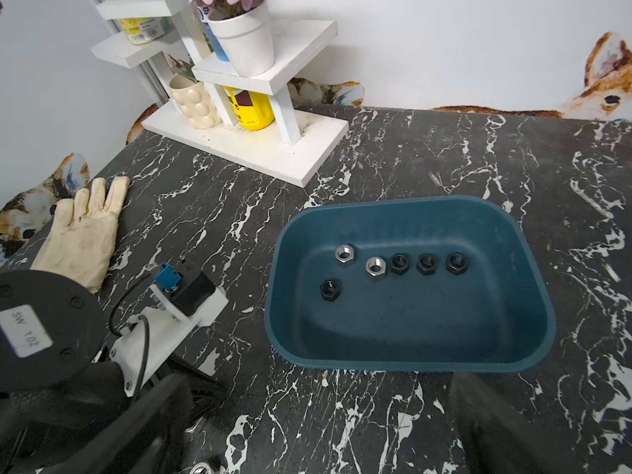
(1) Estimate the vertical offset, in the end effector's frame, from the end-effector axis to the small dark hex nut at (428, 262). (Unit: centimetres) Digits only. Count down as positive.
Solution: 9.2
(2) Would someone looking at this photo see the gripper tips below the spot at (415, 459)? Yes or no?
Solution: No
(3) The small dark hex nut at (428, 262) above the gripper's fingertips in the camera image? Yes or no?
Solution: Yes
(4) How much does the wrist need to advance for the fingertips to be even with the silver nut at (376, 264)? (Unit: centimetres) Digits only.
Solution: 22.3
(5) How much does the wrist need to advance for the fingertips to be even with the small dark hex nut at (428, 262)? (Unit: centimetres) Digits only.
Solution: 21.6
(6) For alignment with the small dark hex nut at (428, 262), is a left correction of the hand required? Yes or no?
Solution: No
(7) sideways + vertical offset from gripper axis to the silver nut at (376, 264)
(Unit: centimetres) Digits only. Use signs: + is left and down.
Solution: -6.4, 9.9
